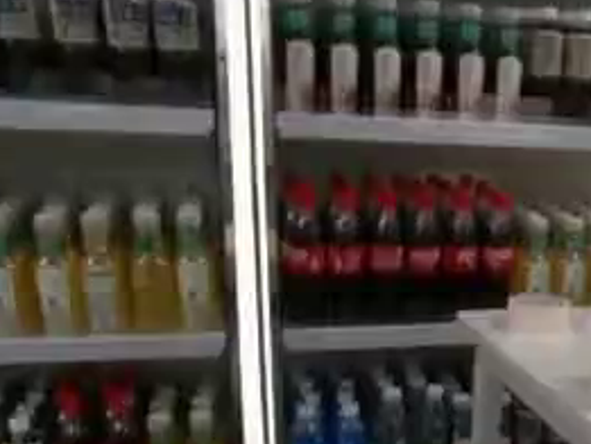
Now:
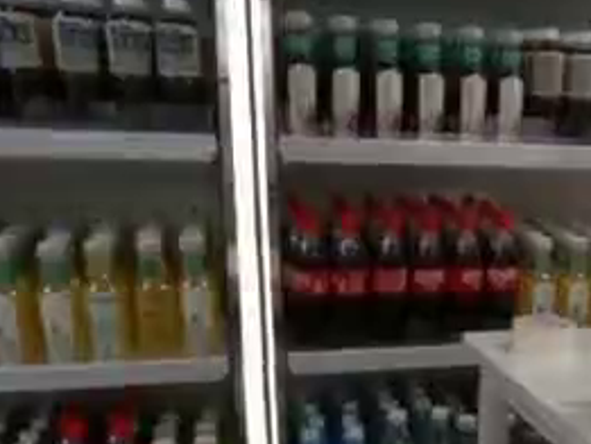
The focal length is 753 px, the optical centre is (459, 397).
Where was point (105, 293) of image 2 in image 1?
[101, 267]
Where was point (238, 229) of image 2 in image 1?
[235, 206]
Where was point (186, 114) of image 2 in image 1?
[184, 88]
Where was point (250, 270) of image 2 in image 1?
[247, 247]
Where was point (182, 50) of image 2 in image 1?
[180, 24]
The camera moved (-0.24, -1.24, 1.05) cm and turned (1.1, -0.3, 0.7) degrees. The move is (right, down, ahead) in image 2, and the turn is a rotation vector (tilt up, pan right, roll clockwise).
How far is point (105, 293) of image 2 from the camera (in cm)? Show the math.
In image 1: (101, 267)
Lens distortion: small
Corrected for the turn = (101, 267) rotated by (-1.1, 0.3, -0.7) degrees = (105, 286)
Disparity in y = 286 − 293 = -7 px, too small to triangulate
Depth ≈ 120.3 cm
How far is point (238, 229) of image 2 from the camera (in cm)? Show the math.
In image 1: (235, 206)
Lens distortion: small
Corrected for the turn = (235, 206) rotated by (-1.1, 0.3, -0.7) degrees = (238, 224)
Disparity in y = 224 − 229 = -5 px, too small to triangulate
Depth ≈ 109.4 cm
